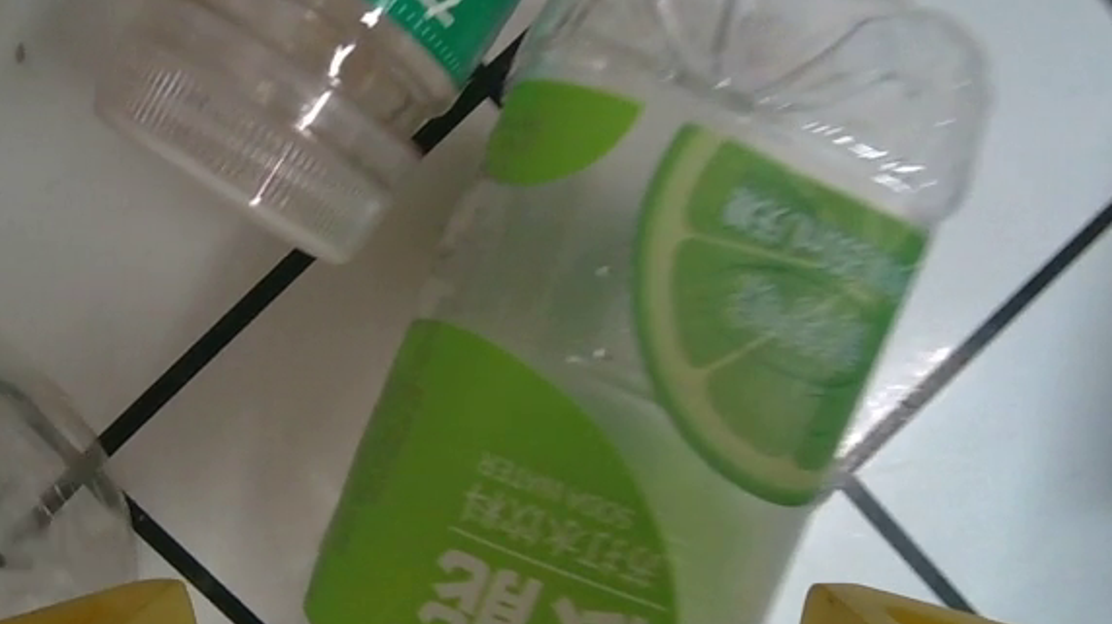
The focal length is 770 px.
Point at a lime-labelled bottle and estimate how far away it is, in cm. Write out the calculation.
Location: (646, 451)
Opposite edges: (419, 318), (828, 495)
Span in the image = sqrt((828 - 419)^2 + (495 - 318)^2) = 446 px
True span: about 5.4 cm
Depth = focal length * true span / span in the image = 770 * 5.4 / 446 = 9.3 cm
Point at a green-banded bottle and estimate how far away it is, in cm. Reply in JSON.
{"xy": [335, 24], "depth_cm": 8.9}
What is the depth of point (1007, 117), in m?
0.14
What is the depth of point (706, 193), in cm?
8.6
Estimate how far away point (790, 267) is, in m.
0.09
